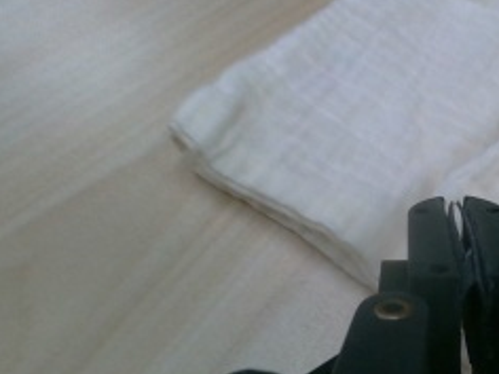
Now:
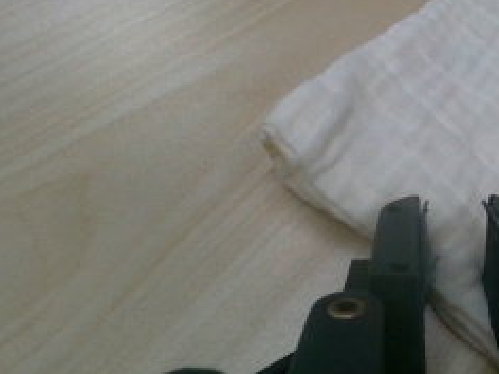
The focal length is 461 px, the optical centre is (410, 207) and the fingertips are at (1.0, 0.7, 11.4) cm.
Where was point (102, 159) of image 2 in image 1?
[43, 245]
